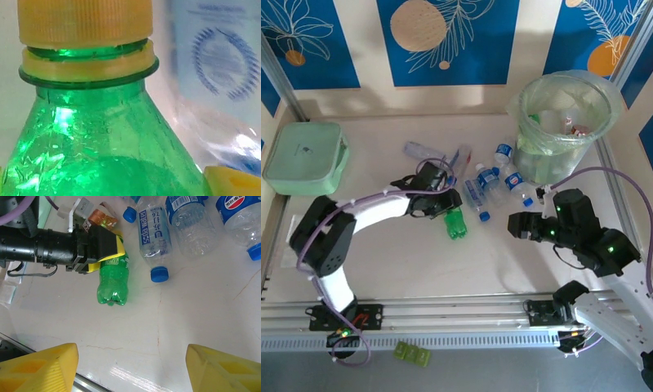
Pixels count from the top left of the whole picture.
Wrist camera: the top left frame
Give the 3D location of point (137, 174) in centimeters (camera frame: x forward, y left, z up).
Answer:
(7.3, -0.1, -1.6)

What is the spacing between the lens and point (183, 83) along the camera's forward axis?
0.148 metres

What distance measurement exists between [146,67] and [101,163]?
23mm

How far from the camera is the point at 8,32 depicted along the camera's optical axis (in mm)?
108

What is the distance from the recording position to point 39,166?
0.074 m

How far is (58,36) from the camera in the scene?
0.206ft

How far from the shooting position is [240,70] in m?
0.121

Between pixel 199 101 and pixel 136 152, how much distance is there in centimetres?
7.5

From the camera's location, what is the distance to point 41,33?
64 mm

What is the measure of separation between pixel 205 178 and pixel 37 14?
0.064m

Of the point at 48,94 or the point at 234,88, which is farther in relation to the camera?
the point at 234,88

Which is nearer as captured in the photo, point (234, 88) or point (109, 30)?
point (109, 30)

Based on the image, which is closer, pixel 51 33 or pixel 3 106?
pixel 51 33

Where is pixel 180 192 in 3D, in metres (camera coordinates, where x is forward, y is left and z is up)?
(0.077, -0.011, -0.021)

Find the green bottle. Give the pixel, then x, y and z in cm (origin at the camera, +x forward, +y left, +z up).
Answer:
[101, 163], at (7.2, 0.6, -1.4)

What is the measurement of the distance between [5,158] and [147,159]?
0.070 m

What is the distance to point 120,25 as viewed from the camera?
64 mm

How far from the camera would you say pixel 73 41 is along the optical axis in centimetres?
6.3
